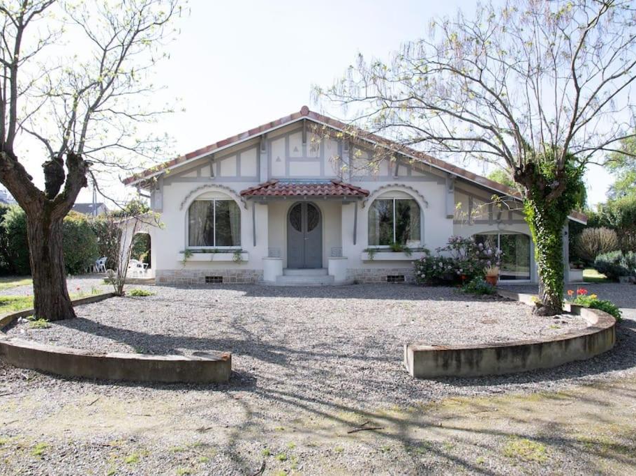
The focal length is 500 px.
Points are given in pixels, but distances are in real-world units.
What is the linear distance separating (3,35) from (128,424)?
6743mm

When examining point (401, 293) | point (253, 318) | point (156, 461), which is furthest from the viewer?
point (401, 293)

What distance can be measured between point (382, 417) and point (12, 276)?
18.4 m

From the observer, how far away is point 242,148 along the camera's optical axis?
1504 cm

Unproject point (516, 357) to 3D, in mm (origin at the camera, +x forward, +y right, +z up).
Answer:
(5327, 2101, -1266)

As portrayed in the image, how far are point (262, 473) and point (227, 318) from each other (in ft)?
17.8

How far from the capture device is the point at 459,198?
52.2 ft

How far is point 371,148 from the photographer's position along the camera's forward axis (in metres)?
13.1

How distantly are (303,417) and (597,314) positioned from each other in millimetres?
5323

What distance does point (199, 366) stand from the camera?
4.78 m

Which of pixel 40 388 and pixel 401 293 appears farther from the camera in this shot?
pixel 401 293

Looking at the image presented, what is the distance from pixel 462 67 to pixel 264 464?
7616mm

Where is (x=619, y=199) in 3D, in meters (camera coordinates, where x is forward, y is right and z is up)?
(20.14, 12.04, 1.54)

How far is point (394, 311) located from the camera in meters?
9.19

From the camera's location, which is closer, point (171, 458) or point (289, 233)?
point (171, 458)

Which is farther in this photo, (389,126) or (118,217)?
(118,217)

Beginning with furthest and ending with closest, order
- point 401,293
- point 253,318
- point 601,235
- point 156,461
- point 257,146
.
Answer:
point 601,235 → point 257,146 → point 401,293 → point 253,318 → point 156,461

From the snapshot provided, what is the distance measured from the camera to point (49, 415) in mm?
3991

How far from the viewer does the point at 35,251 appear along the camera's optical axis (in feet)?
24.7

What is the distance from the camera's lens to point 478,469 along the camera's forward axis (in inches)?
122

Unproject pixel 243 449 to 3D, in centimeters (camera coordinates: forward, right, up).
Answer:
(337, -50, -143)

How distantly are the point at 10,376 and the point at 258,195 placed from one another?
9.31 m

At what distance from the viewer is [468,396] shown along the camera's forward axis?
15.1ft
